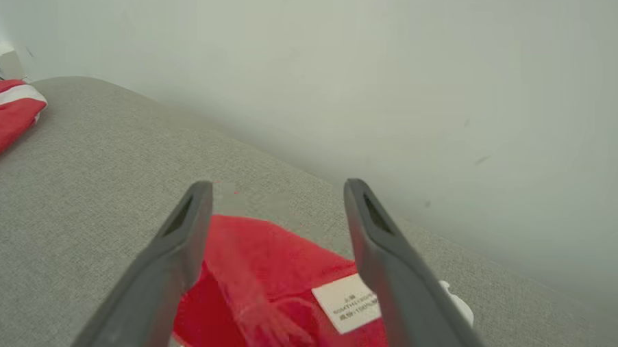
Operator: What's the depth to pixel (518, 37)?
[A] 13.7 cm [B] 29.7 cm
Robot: B
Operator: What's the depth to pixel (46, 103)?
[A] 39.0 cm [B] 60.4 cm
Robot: A
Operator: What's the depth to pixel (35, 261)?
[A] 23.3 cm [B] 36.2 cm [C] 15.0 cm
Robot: A
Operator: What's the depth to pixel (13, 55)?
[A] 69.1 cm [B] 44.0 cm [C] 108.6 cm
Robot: A
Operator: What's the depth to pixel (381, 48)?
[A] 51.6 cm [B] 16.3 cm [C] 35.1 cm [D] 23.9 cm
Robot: C
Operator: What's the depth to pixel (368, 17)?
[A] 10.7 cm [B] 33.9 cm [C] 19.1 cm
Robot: B
